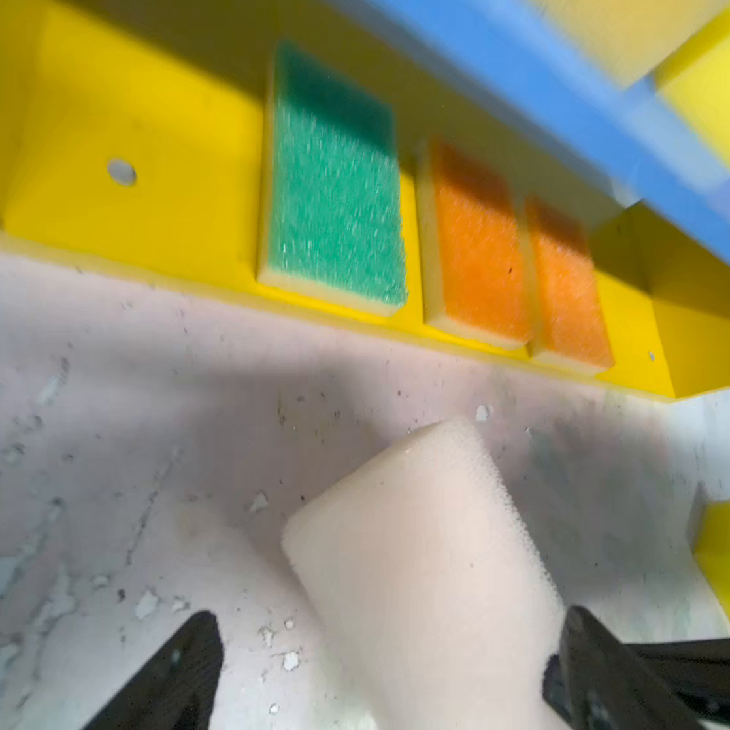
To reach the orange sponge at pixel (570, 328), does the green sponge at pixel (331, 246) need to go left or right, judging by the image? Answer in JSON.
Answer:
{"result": "right"}
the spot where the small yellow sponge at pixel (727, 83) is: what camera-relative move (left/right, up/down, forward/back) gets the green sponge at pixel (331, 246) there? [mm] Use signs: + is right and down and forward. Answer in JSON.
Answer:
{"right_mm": 133, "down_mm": -34, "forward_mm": -56}
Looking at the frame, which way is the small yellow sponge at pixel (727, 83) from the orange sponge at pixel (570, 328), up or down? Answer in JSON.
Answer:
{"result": "up"}
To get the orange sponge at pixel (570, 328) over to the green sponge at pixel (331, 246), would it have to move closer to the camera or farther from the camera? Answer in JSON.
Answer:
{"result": "closer"}
